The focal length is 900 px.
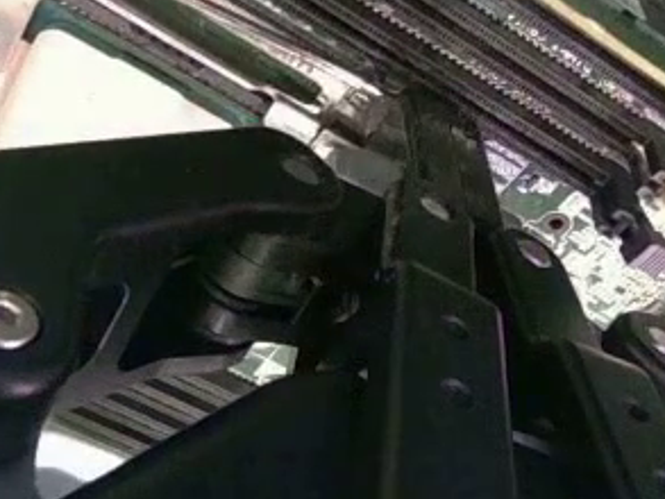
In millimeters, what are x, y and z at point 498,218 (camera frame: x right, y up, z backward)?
(24, 5, -130)

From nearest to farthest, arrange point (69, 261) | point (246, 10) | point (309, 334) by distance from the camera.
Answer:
point (69, 261) → point (309, 334) → point (246, 10)

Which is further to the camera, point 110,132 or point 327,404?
point 110,132

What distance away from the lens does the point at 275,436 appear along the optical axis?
7.9cm

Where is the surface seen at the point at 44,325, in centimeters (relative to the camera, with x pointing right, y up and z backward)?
(-2.3, -0.6, -7.4)

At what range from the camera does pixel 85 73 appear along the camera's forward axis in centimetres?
15.4

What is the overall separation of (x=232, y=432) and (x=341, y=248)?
42 millimetres

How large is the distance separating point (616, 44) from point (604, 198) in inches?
1.16

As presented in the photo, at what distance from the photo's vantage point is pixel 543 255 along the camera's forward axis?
0.418 ft

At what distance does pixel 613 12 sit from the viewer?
14.2cm

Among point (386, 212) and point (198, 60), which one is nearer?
point (386, 212)

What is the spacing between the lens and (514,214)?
175mm

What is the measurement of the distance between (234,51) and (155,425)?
0.104m

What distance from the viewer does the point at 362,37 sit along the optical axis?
0.150 m

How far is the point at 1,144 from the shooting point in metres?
0.167

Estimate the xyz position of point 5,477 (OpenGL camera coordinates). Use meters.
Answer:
(-0.026, -0.018, -0.073)

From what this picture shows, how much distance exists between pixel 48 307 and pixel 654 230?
4.40 inches

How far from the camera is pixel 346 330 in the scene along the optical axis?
104mm

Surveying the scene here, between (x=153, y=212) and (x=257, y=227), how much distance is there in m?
0.015

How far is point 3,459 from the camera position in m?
0.073

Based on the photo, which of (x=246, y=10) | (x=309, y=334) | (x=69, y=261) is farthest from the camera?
(x=246, y=10)

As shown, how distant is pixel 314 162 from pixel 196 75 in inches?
1.78

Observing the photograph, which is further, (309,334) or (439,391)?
(309,334)
